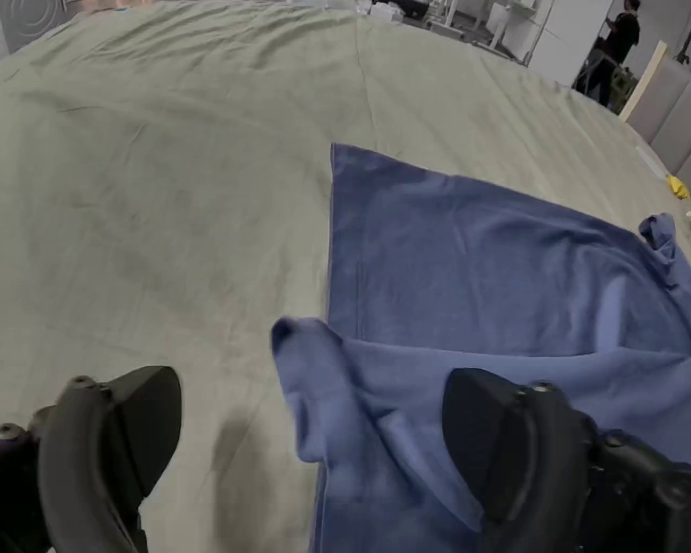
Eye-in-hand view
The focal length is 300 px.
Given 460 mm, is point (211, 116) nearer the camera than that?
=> Yes.
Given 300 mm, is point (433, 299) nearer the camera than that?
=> Yes.
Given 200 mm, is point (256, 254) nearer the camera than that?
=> Yes.
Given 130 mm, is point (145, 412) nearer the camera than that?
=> Yes.
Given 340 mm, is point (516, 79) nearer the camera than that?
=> No.
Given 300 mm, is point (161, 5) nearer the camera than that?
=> No.
